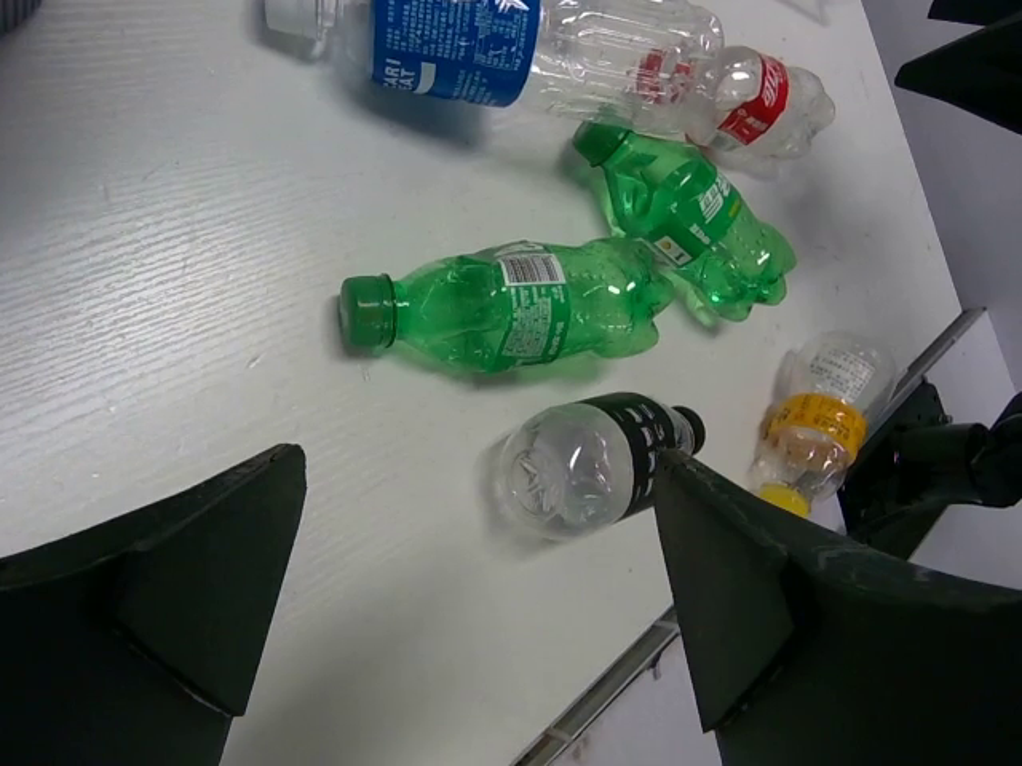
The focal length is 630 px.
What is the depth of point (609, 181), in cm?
36.4
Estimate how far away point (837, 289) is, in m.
0.525
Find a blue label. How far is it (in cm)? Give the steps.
Pixel: (444, 48)
Endpoints: (374, 53), (532, 53)
Apparent size = 532 - 374 = 158 px
True size: about 6.9 cm
Distance = focal length * true size / apparent size = 630 * 6.9 / 158 = 27.5 cm
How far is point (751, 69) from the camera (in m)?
0.387
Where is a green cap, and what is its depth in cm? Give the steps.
Pixel: (368, 307)
Endpoints: (367, 276), (367, 347)
Apparent size = 347 - 276 = 71 px
True size: about 3.0 cm
Distance = focal length * true size / apparent size = 630 * 3.0 / 71 = 26.6 cm
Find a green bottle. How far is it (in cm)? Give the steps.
Pixel: (516, 304)
Endpoints: (499, 247), (514, 366)
Apparent size = sqrt((514 - 499)^2 + (366 - 247)^2) = 120 px
True size: about 5.3 cm
Distance = focal length * true size / apparent size = 630 * 5.3 / 120 = 27.8 cm
